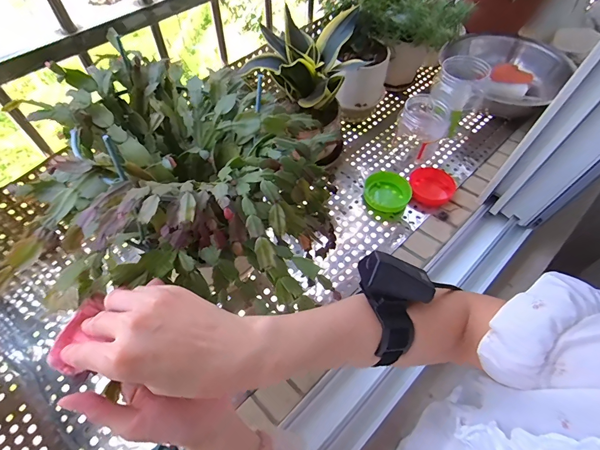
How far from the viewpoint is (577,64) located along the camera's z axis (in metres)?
0.845

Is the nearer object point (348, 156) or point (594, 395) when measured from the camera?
point (594, 395)

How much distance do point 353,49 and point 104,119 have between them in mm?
508

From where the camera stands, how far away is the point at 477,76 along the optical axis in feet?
2.351

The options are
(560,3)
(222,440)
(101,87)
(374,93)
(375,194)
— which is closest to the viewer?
(222,440)

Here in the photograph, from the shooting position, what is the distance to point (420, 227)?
0.648 metres

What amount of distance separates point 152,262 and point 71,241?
0.077 metres

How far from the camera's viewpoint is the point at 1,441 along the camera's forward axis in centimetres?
46.6

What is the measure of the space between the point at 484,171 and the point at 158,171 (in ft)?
2.176

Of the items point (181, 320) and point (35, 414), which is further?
point (35, 414)

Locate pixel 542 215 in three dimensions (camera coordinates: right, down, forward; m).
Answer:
(0.413, -0.015, 0.583)

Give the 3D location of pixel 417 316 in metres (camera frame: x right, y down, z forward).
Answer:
(0.111, 0.087, 0.324)

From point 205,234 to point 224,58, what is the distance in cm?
42.8

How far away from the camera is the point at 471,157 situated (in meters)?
0.759

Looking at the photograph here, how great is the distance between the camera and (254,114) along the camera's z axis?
0.378 m

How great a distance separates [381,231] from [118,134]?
1.494 feet

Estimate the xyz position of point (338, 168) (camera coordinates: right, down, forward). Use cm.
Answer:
(8.2, -12.1, 73.4)

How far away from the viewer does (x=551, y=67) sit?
85.0 cm

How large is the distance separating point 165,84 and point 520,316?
1.448ft

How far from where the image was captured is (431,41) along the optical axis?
0.756m

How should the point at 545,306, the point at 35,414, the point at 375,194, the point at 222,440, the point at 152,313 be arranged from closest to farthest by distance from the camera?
the point at 152,313 < the point at 545,306 < the point at 222,440 < the point at 35,414 < the point at 375,194

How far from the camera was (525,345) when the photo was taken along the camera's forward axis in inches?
10.57

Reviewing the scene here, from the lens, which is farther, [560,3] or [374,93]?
[560,3]
